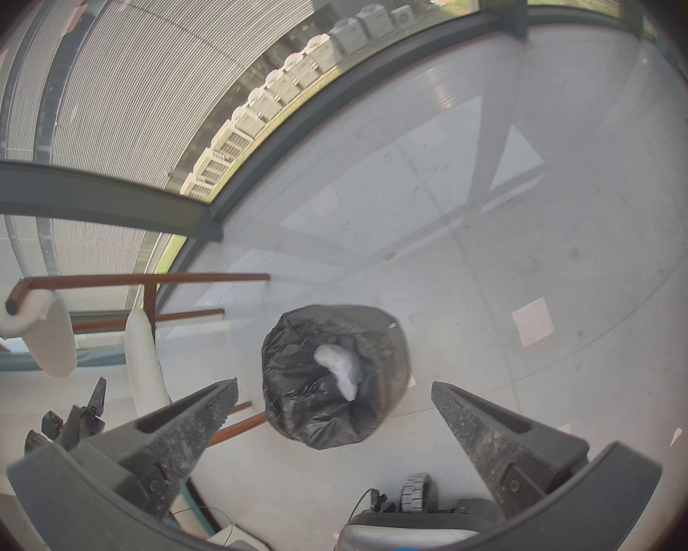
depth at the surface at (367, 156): 538 mm
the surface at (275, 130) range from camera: 641 mm
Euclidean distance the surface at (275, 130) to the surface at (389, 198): 517 mm
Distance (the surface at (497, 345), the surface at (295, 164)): 796 mm
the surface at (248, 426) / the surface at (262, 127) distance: 946 mm
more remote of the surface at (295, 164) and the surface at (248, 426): the surface at (295, 164)
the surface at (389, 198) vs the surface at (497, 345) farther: the surface at (389, 198)
